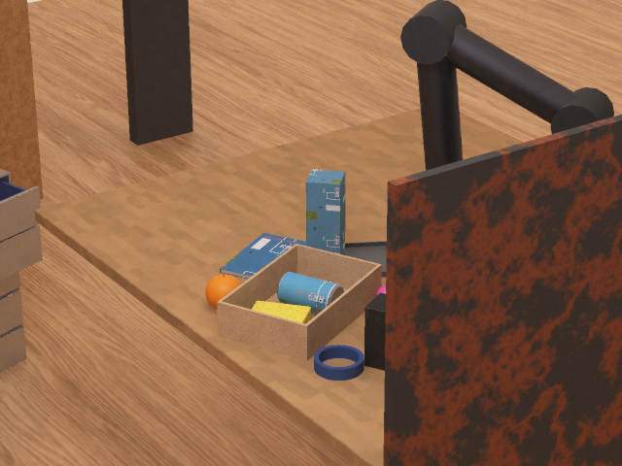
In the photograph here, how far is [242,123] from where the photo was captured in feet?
21.163

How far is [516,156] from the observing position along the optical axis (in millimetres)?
2736

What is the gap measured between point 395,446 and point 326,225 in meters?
0.785

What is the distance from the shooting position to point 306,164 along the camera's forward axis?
4.083 metres

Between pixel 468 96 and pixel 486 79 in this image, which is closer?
pixel 486 79

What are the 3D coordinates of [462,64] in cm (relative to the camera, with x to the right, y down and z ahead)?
(27.7, -30.9, 312.1)

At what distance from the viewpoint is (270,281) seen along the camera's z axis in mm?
3436

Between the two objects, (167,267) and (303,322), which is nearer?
(303,322)

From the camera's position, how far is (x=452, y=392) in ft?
9.339

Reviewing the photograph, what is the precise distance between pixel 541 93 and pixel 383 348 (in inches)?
21.76

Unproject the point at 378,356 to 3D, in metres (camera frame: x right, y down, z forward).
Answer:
(0.126, 0.231, 3.177)

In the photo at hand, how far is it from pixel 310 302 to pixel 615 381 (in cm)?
63.0

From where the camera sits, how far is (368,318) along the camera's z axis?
10.345 ft

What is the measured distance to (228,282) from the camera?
3375 mm

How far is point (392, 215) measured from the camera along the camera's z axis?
2.634 metres

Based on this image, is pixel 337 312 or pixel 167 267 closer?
pixel 337 312

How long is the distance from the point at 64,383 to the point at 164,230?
3.583ft
